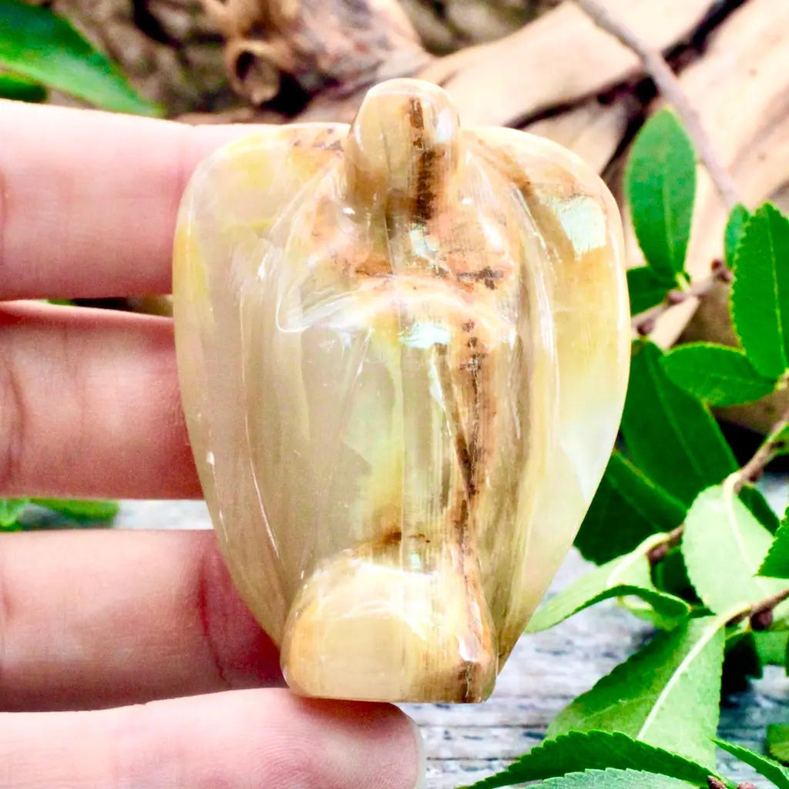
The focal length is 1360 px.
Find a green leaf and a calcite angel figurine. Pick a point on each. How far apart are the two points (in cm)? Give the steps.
Green leaf: at (659, 693), depth ≈ 12.0 cm
Calcite angel figurine: at (396, 383), depth ≈ 11.4 cm
Difference in the image plane ≈ 3.6 cm
Depth difference = 12.0 - 11.4 = 0.6 cm
Straight-line distance = sqrt(difference in the image plane^2 + depth difference^2) = sqrt(3.6^2 + 0.6^2) = 3.6 cm
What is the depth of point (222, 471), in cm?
11.9
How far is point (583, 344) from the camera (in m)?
0.12
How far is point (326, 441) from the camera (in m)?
0.12
